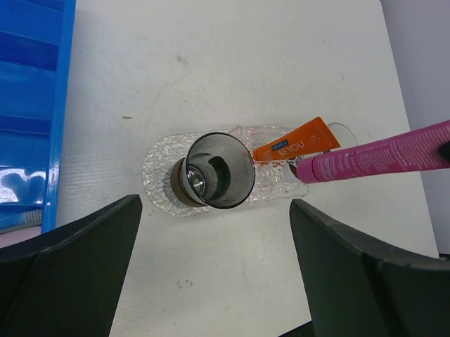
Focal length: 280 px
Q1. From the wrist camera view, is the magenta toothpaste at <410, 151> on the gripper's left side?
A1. No

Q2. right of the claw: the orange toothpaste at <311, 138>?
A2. Yes

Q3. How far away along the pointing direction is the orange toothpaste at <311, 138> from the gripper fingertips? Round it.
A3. About 6 inches

